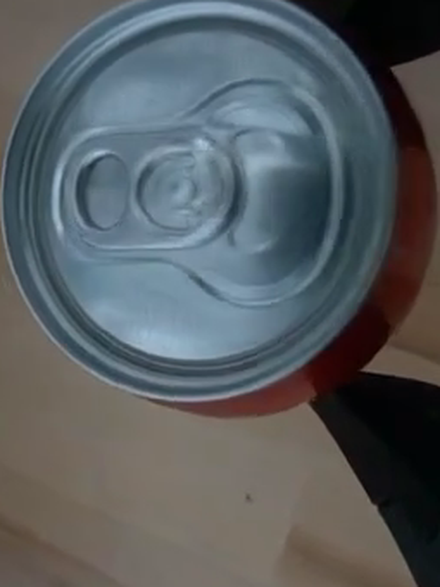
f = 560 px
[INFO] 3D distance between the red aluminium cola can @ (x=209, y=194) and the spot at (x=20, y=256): 30 millimeters
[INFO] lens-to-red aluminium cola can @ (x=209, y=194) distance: 76 millimeters
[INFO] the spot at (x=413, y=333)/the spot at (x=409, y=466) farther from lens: the spot at (x=413, y=333)
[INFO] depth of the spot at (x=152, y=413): 204 millimeters
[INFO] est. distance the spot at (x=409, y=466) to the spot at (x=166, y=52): 64 millimeters
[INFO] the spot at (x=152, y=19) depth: 78 millimeters
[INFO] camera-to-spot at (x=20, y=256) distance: 82 millimeters
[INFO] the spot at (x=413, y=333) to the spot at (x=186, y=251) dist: 126 millimeters
